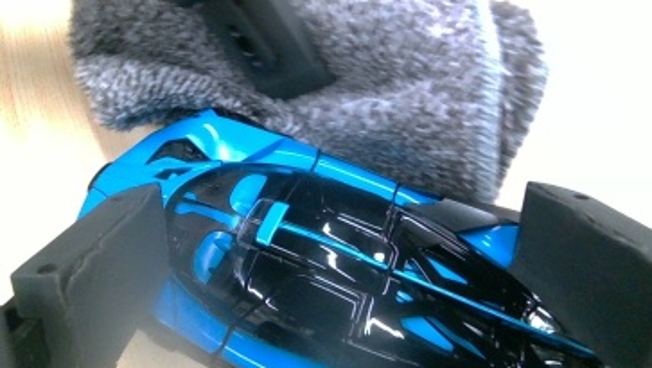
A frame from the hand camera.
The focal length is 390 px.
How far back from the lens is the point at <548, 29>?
18.0 centimetres
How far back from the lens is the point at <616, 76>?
16.8 centimetres
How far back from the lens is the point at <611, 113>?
15.7 centimetres
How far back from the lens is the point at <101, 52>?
11.5 centimetres
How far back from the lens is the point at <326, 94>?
11.4 centimetres
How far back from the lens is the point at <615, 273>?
6.4 centimetres
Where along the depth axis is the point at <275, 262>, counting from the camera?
9.3 centimetres
